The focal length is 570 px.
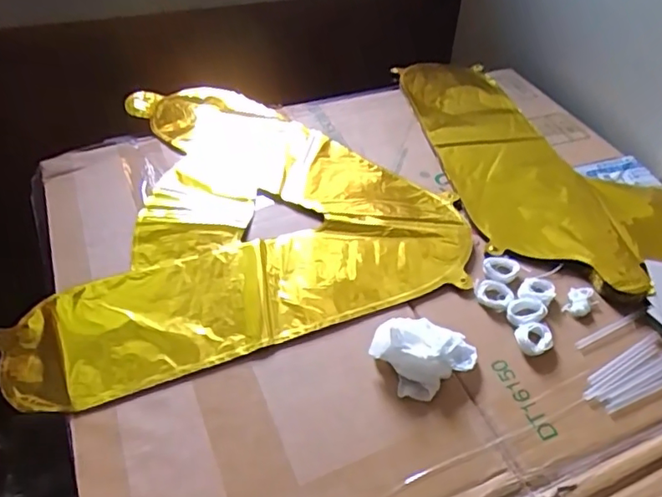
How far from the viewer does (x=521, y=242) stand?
49.7cm

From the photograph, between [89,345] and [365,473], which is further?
[89,345]

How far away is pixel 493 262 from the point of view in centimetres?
47.8

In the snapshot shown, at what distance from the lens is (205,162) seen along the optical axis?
0.588 metres

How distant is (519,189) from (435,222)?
100mm

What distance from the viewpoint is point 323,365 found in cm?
40.1

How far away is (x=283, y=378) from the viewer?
39.7 cm

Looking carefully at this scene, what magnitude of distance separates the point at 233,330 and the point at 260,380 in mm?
47

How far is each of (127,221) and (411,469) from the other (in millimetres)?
325

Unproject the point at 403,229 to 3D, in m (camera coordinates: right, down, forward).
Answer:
(0.064, -0.017, 0.501)

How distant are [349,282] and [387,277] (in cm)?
3.2

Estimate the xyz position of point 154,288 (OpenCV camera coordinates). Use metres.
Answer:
(-0.139, 0.031, 0.451)

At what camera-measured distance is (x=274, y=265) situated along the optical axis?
467 mm

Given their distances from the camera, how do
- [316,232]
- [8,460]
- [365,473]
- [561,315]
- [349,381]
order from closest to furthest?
[365,473]
[349,381]
[561,315]
[316,232]
[8,460]

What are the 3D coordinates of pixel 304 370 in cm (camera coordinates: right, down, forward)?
(-1.8, 8.6, 40.0)

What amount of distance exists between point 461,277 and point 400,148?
20.6cm

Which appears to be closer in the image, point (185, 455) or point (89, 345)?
point (185, 455)

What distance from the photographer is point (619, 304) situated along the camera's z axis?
1.488 feet

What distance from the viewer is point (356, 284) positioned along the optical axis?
0.457 metres

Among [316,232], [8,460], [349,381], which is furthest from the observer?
[8,460]

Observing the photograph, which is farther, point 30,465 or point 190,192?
point 30,465

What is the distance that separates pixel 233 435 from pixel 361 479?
86 millimetres

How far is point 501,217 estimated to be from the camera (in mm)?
517
